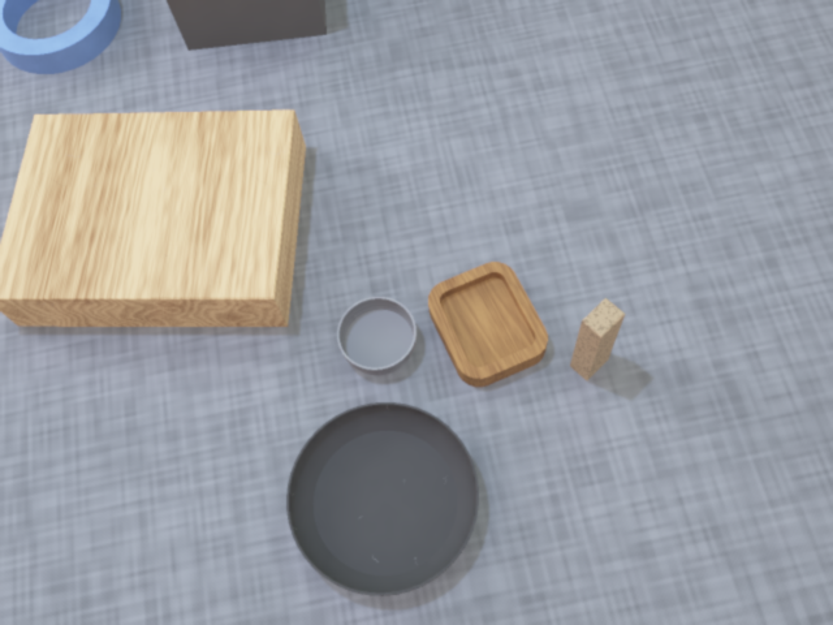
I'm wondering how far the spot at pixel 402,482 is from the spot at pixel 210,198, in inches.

9.4

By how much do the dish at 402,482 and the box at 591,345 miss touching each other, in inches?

3.7

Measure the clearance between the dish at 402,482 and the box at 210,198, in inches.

3.3

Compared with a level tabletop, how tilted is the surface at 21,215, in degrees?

0

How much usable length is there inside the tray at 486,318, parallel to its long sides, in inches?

2.4

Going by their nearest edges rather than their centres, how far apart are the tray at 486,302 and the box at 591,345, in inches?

0.7

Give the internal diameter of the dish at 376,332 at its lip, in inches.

2.0

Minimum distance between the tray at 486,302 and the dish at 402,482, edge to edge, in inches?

1.4

